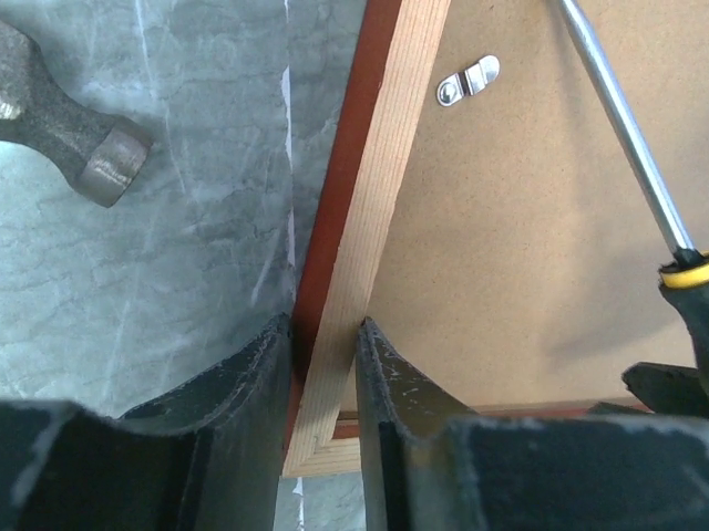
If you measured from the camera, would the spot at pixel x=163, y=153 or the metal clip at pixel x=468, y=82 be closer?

spot at pixel x=163, y=153

